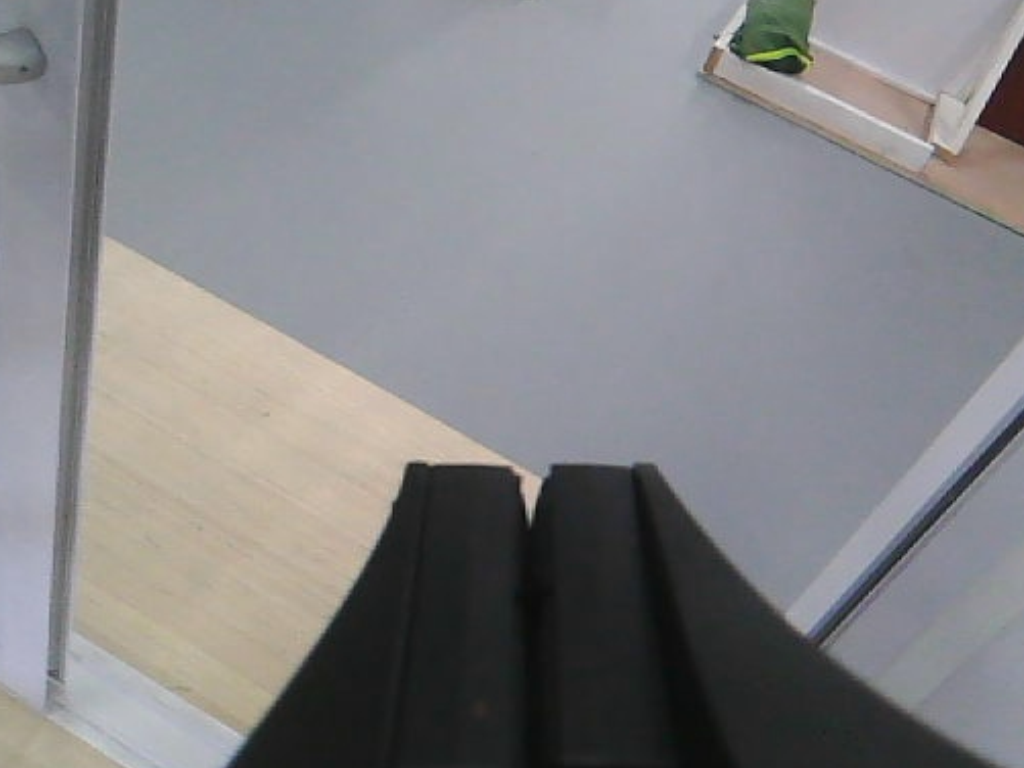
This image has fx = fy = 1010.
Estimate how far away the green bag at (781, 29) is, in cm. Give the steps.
Real size ≈ 19.9 cm
Opposite edges: (739, 28), (810, 31)
Apparent size = √((810 − 739)² + (31 − 28)²) = 71 px
Distance from the camera = focal length × real size ÷ apparent size = 1010 × 19.9 ÷ 71 = 283.1 cm
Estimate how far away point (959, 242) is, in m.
2.502
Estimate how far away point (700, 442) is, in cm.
168.0
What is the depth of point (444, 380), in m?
1.595
